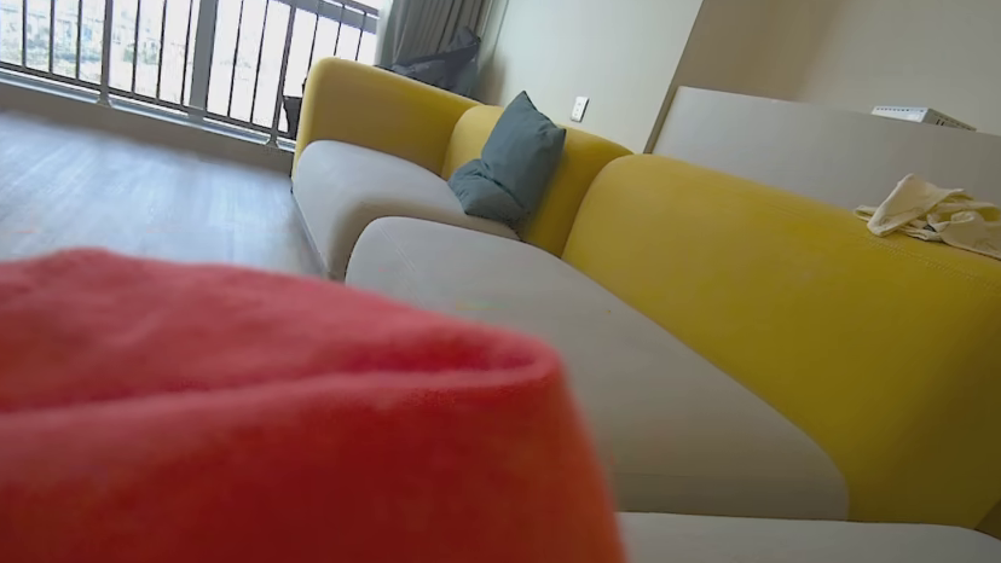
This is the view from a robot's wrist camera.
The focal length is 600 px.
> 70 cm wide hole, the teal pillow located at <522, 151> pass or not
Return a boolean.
true
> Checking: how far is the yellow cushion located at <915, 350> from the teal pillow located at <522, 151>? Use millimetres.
1153 mm
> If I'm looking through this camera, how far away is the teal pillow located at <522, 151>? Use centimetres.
170.9 cm
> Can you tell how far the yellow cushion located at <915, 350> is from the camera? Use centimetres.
81.1 cm
